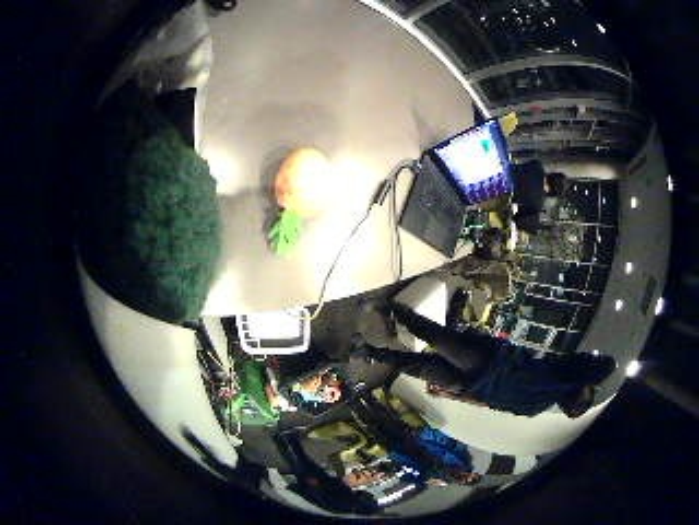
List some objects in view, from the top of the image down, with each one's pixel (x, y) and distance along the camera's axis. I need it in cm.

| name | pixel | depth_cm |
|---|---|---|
| laptop | [468, 169] | 49.6 |
| white cable | [389, 180] | 38.5 |
| white plastic basket | [287, 331] | 78.5 |

